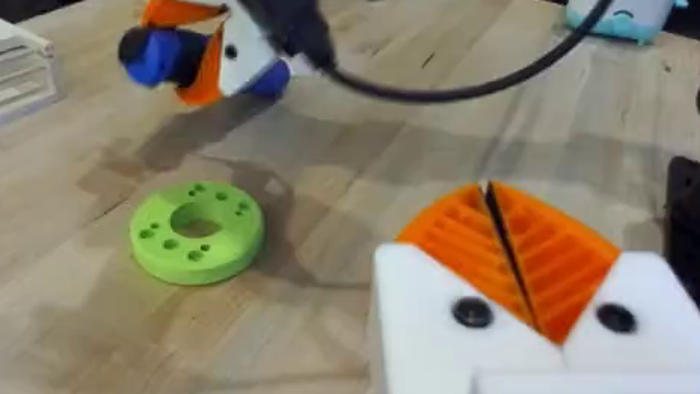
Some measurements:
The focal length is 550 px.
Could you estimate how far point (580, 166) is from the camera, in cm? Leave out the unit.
51.4
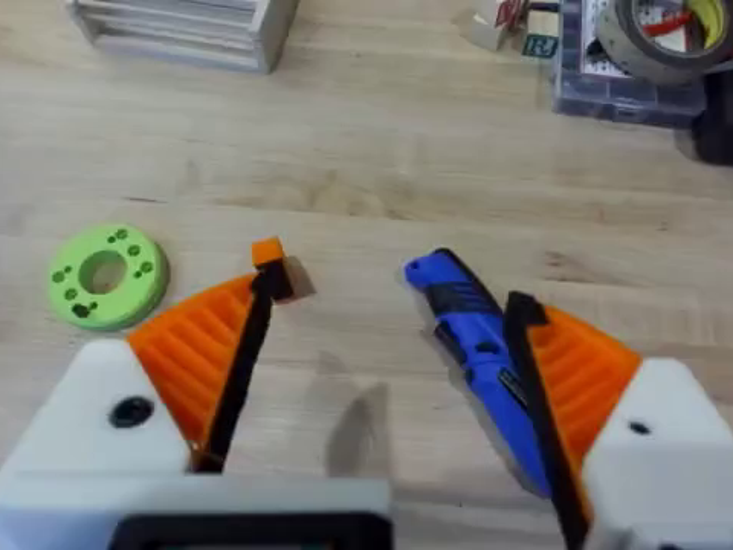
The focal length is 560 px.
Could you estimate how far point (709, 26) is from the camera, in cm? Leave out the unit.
49.2
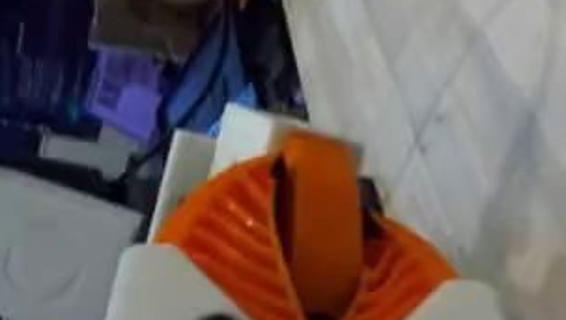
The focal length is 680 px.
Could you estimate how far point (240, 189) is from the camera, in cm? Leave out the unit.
18.2
